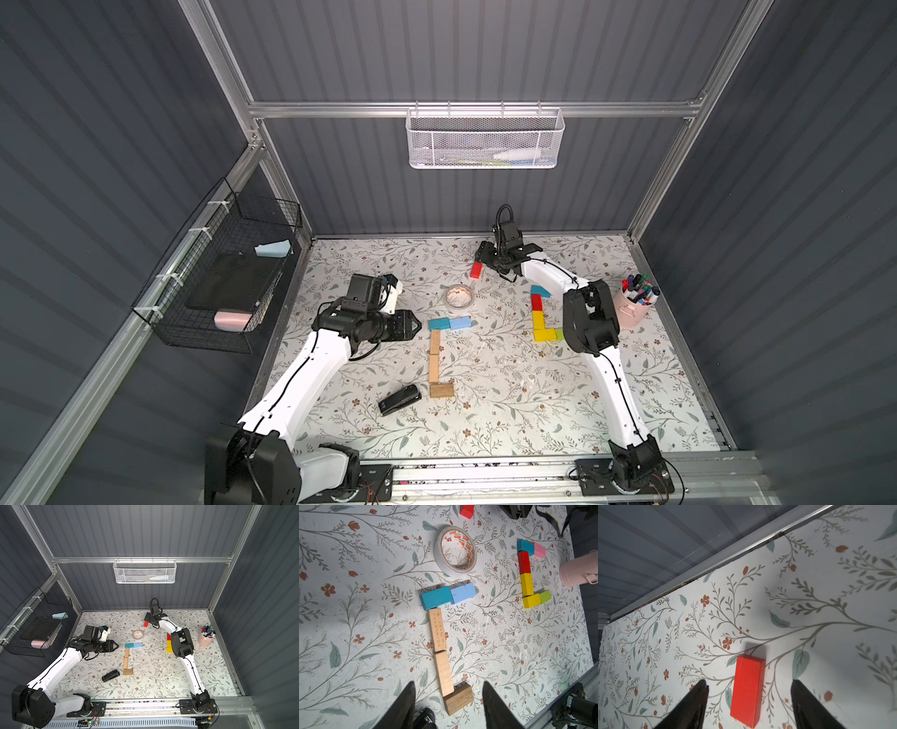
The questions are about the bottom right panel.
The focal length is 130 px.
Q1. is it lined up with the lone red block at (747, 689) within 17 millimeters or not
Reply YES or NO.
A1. NO

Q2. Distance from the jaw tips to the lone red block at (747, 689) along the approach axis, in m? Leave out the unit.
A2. 0.021

